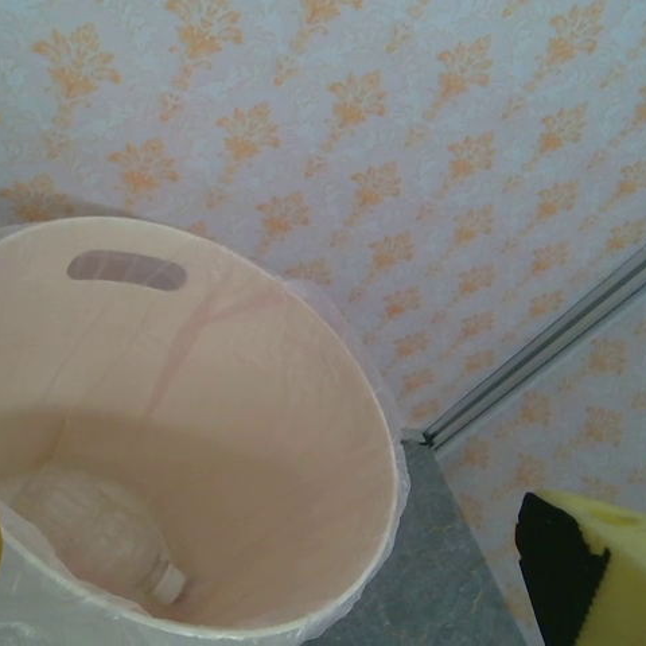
Q: left or right: the white cap near (166, 592) position relative to gripper in the image?
A: left
Q: Tell me: right or left, which direction moves the gripper toward the large round cream plastic bin near (117, 349)?
A: left
Q: To bring the large round cream plastic bin near (117, 349) over to the white cap near (166, 592), does the robot need to move it down or up in the image?
A: down
Q: Moving forward 0.35 m, would the gripper's fingertips go farther than the white cap near (166, 592)? Reply YES or NO.
A: YES
